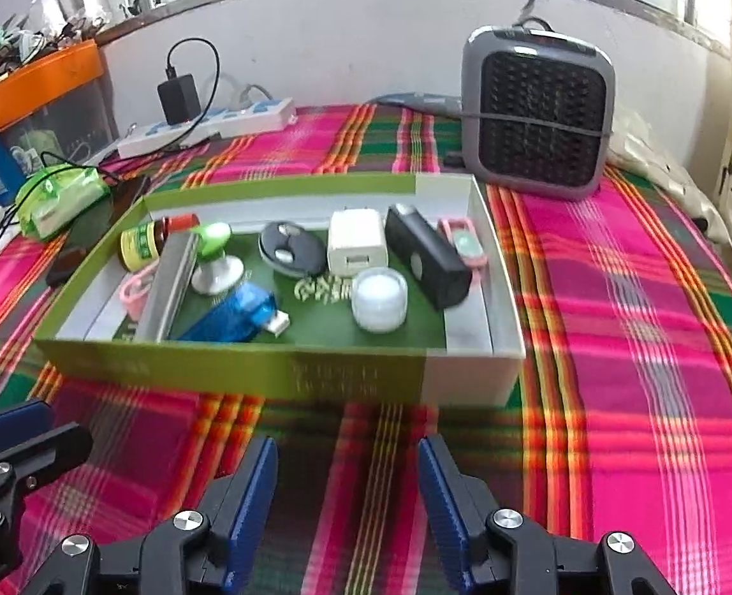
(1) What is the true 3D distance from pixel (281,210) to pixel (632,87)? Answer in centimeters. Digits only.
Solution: 51.8
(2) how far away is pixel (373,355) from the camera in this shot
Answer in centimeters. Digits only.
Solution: 13.4
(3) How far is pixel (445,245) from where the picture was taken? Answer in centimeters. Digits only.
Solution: 19.3
